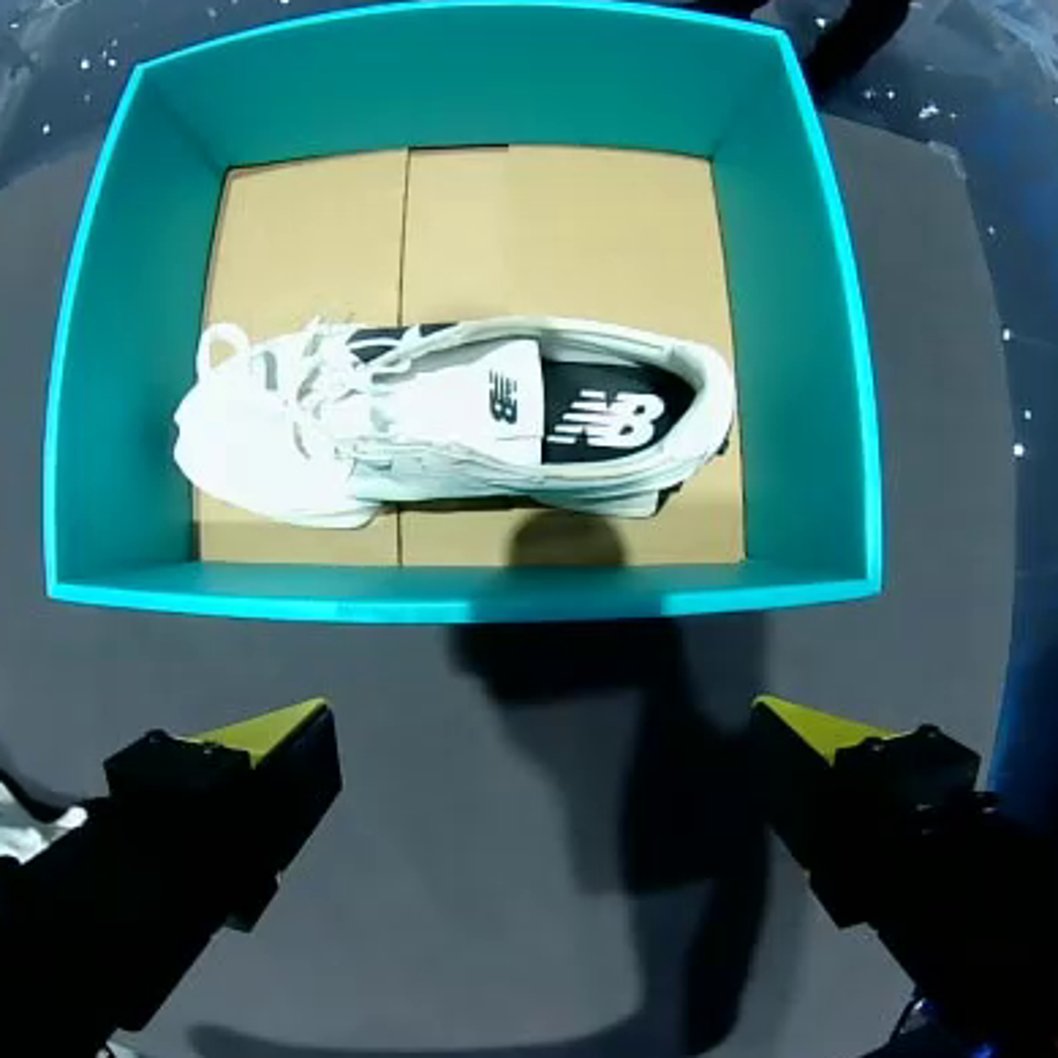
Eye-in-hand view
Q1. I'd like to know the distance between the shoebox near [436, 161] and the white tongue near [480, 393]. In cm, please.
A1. 21.6 centimeters

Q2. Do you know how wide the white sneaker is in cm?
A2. 7.6 centimeters

